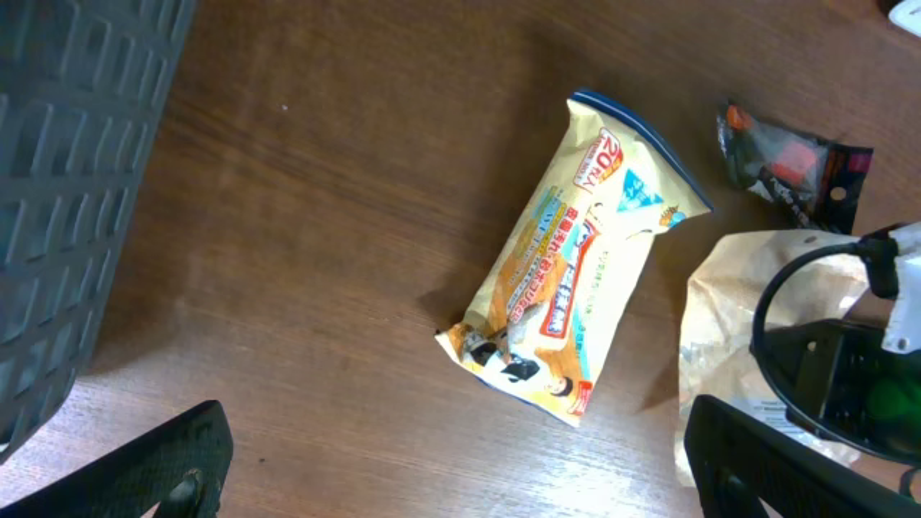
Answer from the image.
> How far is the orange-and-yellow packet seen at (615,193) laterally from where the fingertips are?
right 4.0 in
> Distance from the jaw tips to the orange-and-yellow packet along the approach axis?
8.8 in
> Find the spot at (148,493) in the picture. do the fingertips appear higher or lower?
higher
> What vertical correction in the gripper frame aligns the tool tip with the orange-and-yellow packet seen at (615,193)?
down 0.9 in
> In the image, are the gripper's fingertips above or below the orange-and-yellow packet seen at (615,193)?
below
